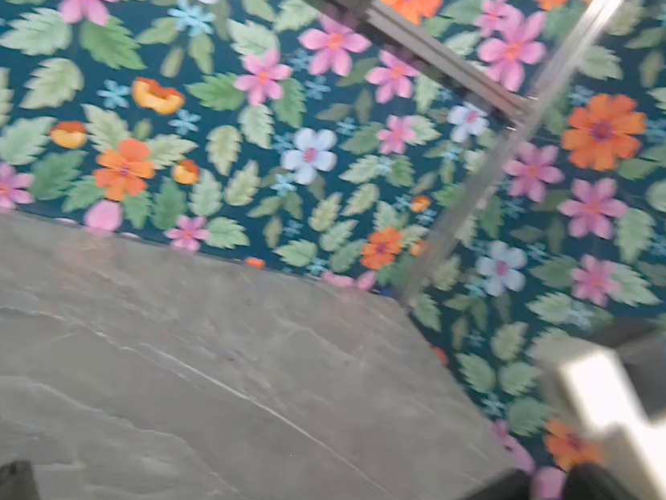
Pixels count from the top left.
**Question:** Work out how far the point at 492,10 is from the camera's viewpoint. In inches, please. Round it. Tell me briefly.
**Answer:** The point at 492,10 sits 32 inches from the camera.

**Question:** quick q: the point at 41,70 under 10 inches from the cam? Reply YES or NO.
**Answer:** NO

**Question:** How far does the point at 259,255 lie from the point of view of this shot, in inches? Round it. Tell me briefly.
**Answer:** From the lens, the point at 259,255 is about 34 inches away.

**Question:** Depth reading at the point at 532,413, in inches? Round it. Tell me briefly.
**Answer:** The distance from the camera to the point at 532,413 is 35 inches.

